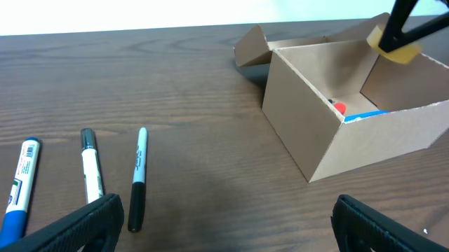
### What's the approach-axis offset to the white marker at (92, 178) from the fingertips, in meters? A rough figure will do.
0.12m.

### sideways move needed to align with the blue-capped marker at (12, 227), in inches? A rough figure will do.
Maybe 7in to the left.

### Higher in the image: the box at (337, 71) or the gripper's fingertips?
The box at (337, 71) is higher in the image.

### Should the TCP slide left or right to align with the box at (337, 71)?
Right!

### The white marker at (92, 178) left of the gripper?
Yes.

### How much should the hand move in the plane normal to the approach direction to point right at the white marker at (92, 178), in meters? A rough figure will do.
The gripper should go 0.14m to the left and 0.08m down.

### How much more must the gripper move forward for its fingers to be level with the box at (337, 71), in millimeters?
Roughly 277mm ahead of the tips.

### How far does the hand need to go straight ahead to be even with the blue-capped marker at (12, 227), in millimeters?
Still 71mm.

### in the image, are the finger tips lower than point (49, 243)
No.

